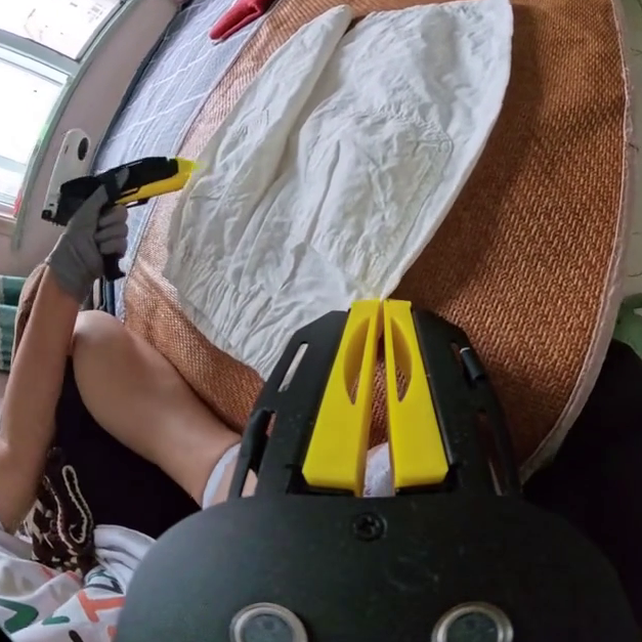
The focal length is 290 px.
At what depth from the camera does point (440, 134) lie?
0.154 meters

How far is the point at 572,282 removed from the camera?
12.0cm

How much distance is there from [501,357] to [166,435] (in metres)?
0.321

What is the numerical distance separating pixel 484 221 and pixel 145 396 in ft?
1.227

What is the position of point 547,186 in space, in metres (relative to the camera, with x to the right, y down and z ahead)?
(0.137, -0.085, 0.130)

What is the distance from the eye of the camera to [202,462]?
249mm

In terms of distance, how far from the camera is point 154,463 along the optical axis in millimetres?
296

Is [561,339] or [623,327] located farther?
[623,327]

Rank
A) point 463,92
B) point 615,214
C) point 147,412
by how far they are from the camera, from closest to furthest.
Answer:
point 615,214 < point 463,92 < point 147,412

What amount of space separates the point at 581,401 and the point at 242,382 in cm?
27.5

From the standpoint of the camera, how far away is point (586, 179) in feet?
0.378

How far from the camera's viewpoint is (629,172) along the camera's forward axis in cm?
9.8

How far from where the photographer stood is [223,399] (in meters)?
0.298

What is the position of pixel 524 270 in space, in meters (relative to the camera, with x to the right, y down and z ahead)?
(0.116, -0.029, 0.137)

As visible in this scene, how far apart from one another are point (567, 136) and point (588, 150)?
1.7 cm

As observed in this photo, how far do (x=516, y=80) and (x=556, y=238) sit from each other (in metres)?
0.142

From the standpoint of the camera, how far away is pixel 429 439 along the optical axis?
0.213ft

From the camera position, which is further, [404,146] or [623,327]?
[623,327]

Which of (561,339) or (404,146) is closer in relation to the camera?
(561,339)

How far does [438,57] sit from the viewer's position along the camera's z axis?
0.156m

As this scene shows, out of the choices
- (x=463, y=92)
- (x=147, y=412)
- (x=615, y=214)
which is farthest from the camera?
(x=147, y=412)

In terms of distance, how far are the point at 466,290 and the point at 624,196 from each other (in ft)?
0.419

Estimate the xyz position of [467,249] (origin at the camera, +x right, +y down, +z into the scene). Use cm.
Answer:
(8.9, -4.5, 16.0)
